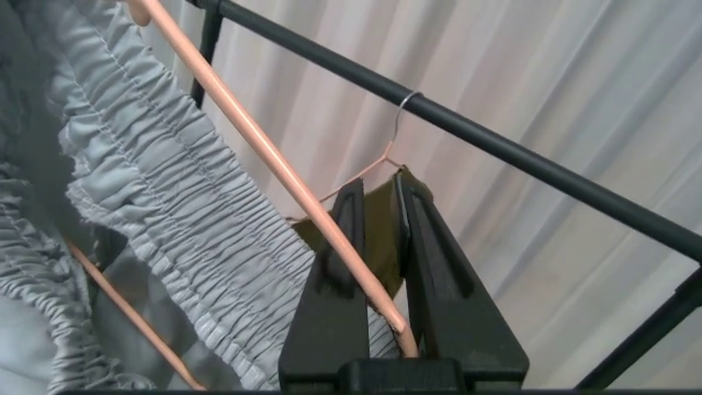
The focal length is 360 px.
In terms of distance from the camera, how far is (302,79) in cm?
127.9

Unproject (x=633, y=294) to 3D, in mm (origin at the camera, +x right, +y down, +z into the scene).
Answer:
(821, 283, 1008)

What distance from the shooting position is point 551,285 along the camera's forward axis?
1.10 meters

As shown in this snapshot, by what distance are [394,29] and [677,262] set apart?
3.253ft

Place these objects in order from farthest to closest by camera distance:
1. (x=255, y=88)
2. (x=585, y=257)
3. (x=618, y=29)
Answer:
(x=255, y=88)
(x=585, y=257)
(x=618, y=29)

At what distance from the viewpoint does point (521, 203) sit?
3.488 ft

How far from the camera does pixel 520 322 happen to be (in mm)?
1168

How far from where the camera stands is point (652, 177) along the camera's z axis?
886 mm

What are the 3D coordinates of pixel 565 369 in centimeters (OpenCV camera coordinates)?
(71.1, 56.6, 114.7)

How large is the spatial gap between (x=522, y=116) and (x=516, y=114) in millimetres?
18

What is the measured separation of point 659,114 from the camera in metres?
0.85

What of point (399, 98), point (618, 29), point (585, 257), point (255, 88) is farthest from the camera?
point (255, 88)

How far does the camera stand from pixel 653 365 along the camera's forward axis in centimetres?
103.6

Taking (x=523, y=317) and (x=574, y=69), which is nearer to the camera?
(x=574, y=69)

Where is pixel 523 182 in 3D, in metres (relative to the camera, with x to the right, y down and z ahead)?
(0.512, -0.040, 1.032)

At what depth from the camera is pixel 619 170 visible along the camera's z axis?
0.91 m

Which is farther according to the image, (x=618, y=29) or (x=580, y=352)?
(x=580, y=352)

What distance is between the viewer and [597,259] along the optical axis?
1.03 meters

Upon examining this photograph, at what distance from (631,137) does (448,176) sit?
47.4cm

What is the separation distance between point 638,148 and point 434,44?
59.7 centimetres

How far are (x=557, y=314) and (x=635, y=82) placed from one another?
2.306 feet

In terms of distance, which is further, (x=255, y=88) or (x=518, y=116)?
(x=255, y=88)

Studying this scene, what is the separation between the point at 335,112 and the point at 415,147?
312 millimetres
